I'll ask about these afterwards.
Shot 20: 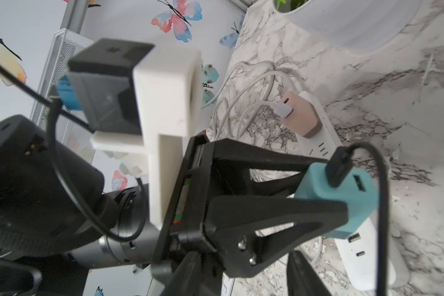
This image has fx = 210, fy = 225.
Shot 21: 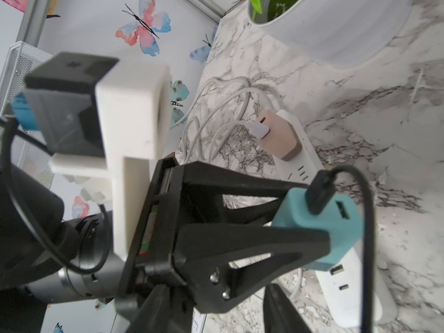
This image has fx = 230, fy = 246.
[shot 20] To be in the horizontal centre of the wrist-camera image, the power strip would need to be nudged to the left.
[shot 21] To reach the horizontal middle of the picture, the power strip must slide left.
